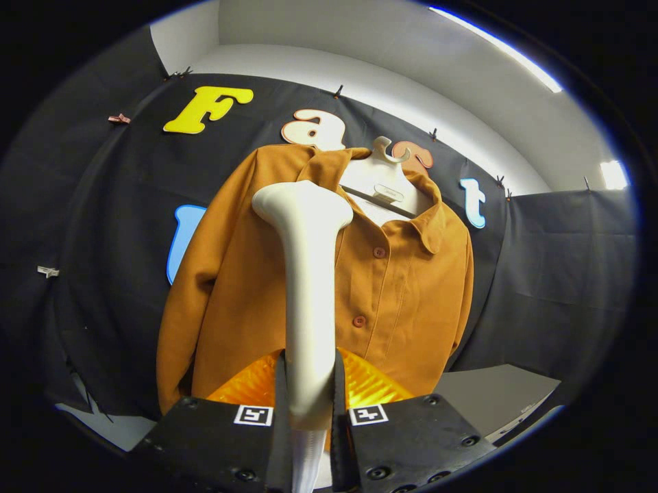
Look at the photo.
**Which is further off, the mustard-orange buttoned shirt at pixel 403,287 or the white plastic garment steamer at pixel 307,274? Use a full sentence.**
Depth comparison of the mustard-orange buttoned shirt at pixel 403,287 and the white plastic garment steamer at pixel 307,274: the farther is the mustard-orange buttoned shirt.

**Please give distance of the mustard-orange buttoned shirt at pixel 403,287 from the white plastic garment steamer at pixel 307,274. Report lengths in centimetres. Use a full sentence.**
The white plastic garment steamer at pixel 307,274 lies at a distance from the mustard-orange buttoned shirt at pixel 403,287 of about 19.0 cm.

**Which lies at the greater depth: the spot at pixel 404,404 or the spot at pixel 367,265? Use a full sentence.**
Between the spot at pixel 367,265 and the spot at pixel 404,404, the one that lies farther from the camera is the spot at pixel 367,265.

